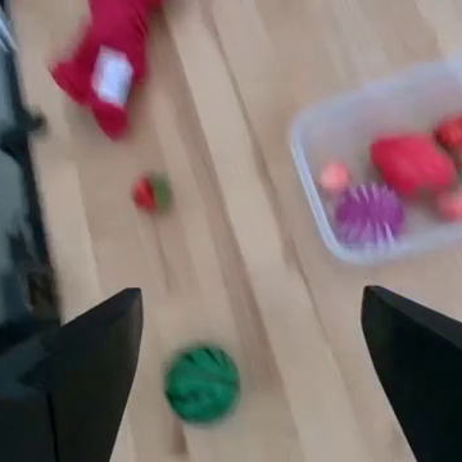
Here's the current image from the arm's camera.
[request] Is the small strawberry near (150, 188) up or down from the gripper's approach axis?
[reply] down
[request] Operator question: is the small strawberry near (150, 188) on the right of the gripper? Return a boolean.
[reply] false
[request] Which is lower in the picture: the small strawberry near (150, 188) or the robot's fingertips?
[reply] the robot's fingertips
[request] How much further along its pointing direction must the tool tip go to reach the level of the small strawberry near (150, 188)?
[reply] 0.279 m
